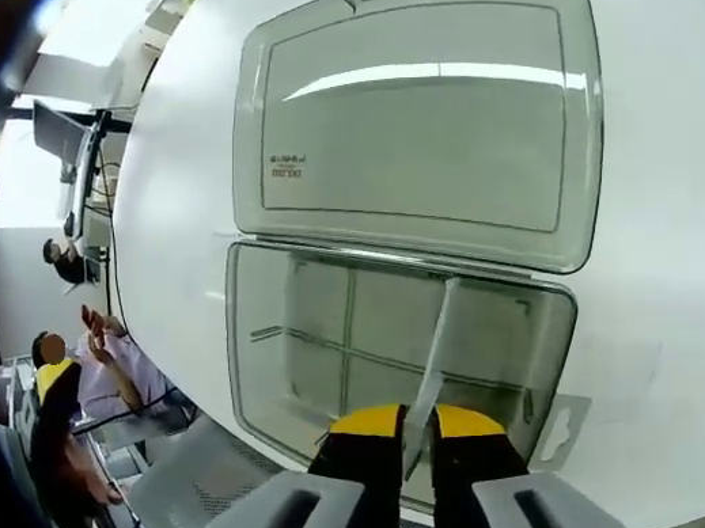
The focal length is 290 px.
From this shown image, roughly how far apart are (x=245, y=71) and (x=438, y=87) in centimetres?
10.7

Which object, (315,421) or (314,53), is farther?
(315,421)

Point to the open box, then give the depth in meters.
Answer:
(290, 356), 0.189 meters

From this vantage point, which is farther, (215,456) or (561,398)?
(215,456)

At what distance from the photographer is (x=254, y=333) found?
16.8 cm

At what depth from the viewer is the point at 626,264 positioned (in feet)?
0.298

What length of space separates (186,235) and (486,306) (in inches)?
11.13

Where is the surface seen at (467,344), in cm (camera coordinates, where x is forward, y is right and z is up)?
(13.1, 5.7, -4.1)

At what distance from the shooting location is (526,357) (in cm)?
11.6

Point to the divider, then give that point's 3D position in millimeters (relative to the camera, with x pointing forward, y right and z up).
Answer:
(432,356), at (137, 40, -48)

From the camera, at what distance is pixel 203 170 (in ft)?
0.829

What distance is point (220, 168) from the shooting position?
0.772ft

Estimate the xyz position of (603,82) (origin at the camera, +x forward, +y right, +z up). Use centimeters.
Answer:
(8.9, 13.3, 10.9)

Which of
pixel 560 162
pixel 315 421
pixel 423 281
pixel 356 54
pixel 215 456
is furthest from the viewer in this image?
pixel 215 456

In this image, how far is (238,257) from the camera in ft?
0.490

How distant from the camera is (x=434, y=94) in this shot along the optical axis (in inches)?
3.60

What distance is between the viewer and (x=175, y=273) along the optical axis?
280 mm

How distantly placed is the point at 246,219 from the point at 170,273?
214 mm

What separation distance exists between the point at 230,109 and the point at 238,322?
0.210 m

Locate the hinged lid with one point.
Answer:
[420, 110]
